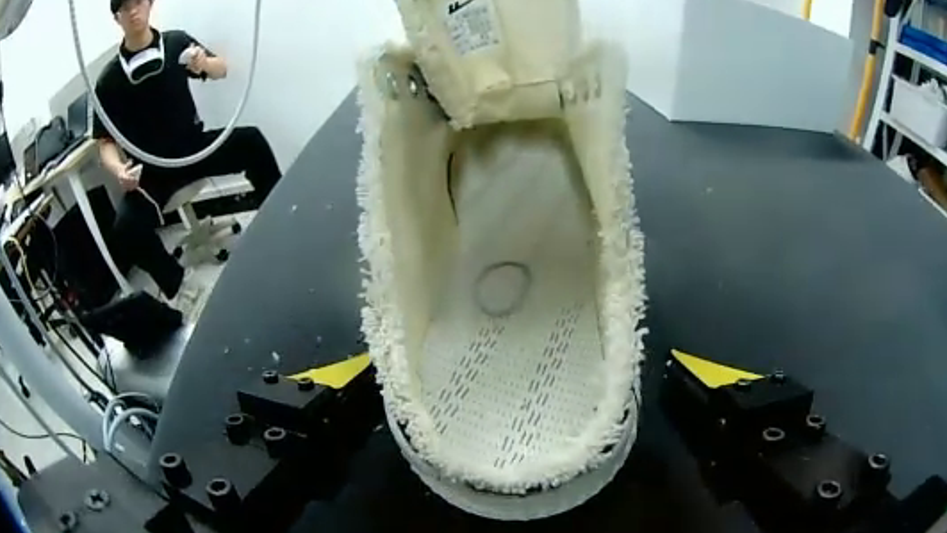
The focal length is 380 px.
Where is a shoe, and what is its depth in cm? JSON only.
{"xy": [500, 236], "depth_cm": 17.8}
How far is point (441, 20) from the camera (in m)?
0.15
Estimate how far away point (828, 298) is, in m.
0.15
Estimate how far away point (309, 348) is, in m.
0.13
